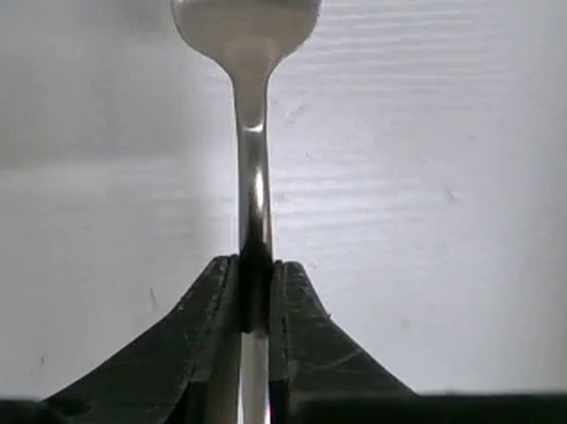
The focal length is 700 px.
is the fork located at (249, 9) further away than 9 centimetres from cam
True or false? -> true
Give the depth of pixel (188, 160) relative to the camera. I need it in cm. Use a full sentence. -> In camera coordinates, pixel (188, 160) has a depth of 17.2 centimetres.
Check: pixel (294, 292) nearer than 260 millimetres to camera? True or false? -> true
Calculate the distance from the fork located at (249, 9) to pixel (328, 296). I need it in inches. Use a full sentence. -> The vector from the fork located at (249, 9) to pixel (328, 296) has a length of 3.9 inches.
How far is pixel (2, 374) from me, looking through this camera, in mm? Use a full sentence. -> Looking through the camera, pixel (2, 374) is about 186 millimetres away.
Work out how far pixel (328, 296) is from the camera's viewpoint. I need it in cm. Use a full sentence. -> From where the picture was taken, pixel (328, 296) is about 20.1 centimetres away.
